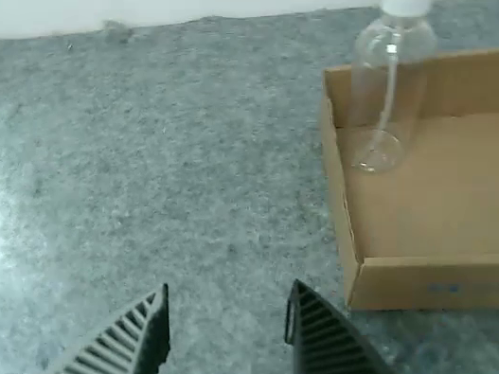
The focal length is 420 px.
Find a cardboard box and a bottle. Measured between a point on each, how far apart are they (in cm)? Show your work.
Cardboard box: at (426, 228), depth: about 26.2 cm
Bottle: at (397, 44), depth: about 22.1 cm
Difference in the image plane: about 10.2 cm
Depth difference = 26.2 - 22.1 = 4.1 cm
Distance = sqrt(difference in the image plane^2 + depth difference^2) = sqrt(10.2^2 + 4.1^2) = 11.0 cm
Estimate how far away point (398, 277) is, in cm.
20.4
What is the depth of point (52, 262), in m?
0.296
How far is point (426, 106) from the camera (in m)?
0.300
